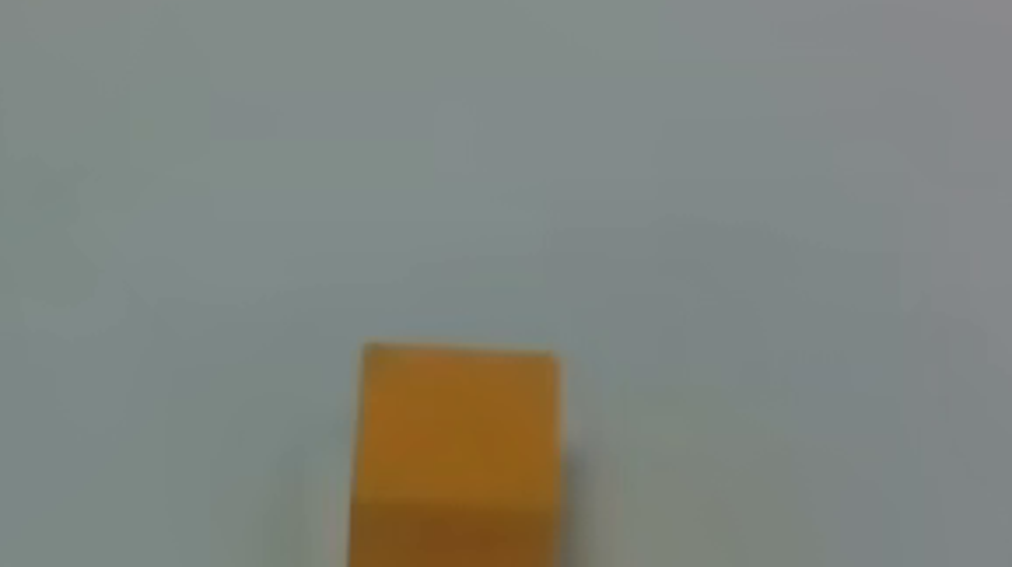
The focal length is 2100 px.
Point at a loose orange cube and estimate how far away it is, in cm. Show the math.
Position in the image: (453, 484)
Edges: (354, 478), (560, 490)
Apparent span = sqrt((560 - 354)**2 + (490 - 478)**2) = 206 px
True span ~ 3.9 cm
Depth = focal length * true span / apparent span = 2100 * 3.9 / 206 = 39.8 cm
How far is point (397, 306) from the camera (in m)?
0.481
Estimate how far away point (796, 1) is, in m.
0.540
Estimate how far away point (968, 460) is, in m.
0.443
